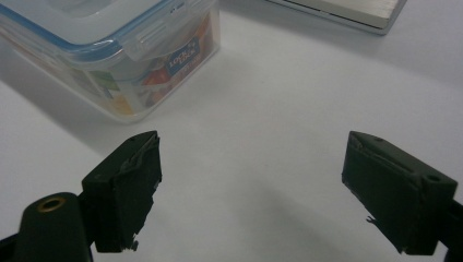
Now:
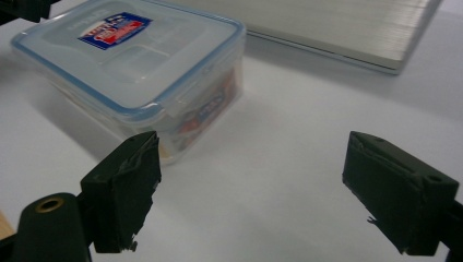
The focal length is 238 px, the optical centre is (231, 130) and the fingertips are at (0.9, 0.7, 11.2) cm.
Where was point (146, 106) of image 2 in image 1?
[100, 42]
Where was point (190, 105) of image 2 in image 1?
[156, 49]
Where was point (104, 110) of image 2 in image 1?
[47, 48]
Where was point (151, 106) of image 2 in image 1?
[105, 43]
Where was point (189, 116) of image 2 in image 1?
[156, 65]
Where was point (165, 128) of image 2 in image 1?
[127, 76]
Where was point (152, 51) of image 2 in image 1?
out of view
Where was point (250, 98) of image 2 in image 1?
[228, 56]
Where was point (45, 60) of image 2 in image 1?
out of view
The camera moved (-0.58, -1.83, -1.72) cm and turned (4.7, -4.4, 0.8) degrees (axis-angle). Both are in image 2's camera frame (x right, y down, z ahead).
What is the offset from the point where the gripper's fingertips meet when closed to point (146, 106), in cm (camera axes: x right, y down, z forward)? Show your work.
In image 1: (100, 42)
Lens distortion: small
With the camera's turn undone = (100, 42) rotated by (-4.7, 4.4, -0.8) degrees = (125, 68)
Shift in y = 68 - 106 = -38 px
Pixels from centre = 68 - 130 = -62 px
Depth = (focal length × move down - pixels from centre × move ahead) / shift = (238 × (-1.83) - (-62) × (-1.72)) / (-38) = (-435.54 - 106.64) / (-38) = -542.18 / (-38) = 14.3 cm
Right of the camera = (x - centre x) × depth / focal length = (146 - 231) × 14.3 / 238 = -5.1 cm
Down from the camera = (y - centre y) × depth / focal length = (106 - 130) × 14.3 / 238 = -1.4 cm
Offset = (right, down, depth) - fingertips = (-5.1, -1.4, 14.3) - (0.9, 0.7, 11.2) = (-6.0, -2.1, 3.1) cm
Between the fingers? no
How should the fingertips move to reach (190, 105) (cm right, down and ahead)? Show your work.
In image 1: (156, 49)
Lens distortion: small
With the camera's turn undone = (156, 49) rotated by (-4.7, 4.4, -0.8) degrees = (176, 73)
Shift in y = 73 - 105 = -32 px
Pixels from centre = 73 - 130 = -57 px
Depth = (focal length × move down - pixels from centre × move ahead) / shift = (238 × (-1.83) - (-57) × (-1.72)) / (-32) = (-435.54 - 98.04) / (-32) = -533.58 / (-32) = 16.7 cm
Right of the camera = (x - centre x) × depth / focal length = (190 - 231) × 16.7 / 238 = -2.9 cm
Down from the camera = (y - centre y) × depth / focal length = (105 - 130) × 16.7 / 238 = -1.8 cm
Offset = (right, down, depth) - fingertips = (-2.9, -1.8, 16.7) - (0.9, 0.7, 11.2) = (-3.8, -2.5, 5.5) cm
Between the fingers? no
